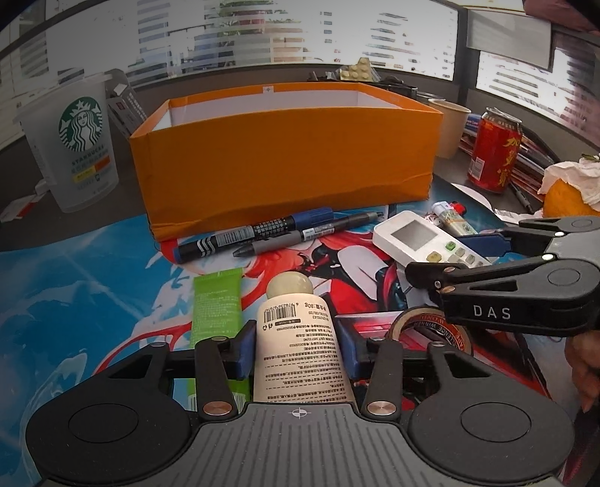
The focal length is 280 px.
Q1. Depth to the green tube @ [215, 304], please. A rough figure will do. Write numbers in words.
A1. One hundred seventy-four millimetres

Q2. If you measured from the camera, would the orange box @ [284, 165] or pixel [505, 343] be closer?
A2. Pixel [505, 343]

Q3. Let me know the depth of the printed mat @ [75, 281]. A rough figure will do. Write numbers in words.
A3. One hundred ninety-nine millimetres

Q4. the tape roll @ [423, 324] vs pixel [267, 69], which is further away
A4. Pixel [267, 69]

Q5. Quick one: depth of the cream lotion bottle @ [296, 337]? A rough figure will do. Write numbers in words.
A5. One hundred twenty-four millimetres

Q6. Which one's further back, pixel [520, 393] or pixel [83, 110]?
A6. Pixel [83, 110]

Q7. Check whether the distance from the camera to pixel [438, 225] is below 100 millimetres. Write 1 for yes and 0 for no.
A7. 0

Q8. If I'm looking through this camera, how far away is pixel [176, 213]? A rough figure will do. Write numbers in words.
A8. Two hundred twenty-three millimetres

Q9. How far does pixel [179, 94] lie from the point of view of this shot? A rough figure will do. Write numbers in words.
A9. Four hundred two millimetres

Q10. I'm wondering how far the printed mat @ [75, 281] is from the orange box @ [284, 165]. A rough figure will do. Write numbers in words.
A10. Two hundred twenty-two millimetres

